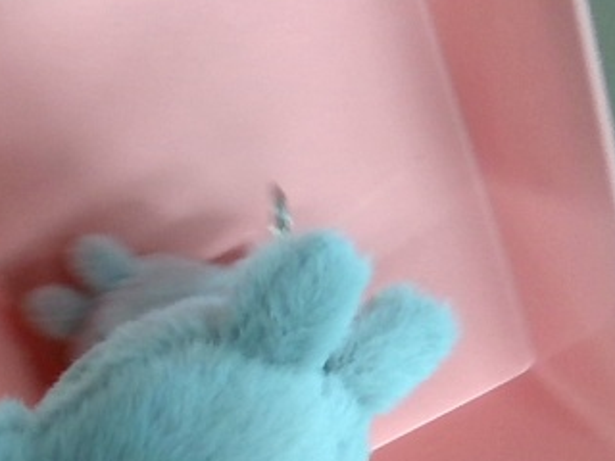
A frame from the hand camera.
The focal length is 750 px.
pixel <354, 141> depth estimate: 0.338 meters
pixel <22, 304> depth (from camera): 0.323 meters
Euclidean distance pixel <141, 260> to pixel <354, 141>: 0.108 meters
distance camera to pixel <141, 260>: 0.321 meters
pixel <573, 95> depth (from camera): 0.265 meters
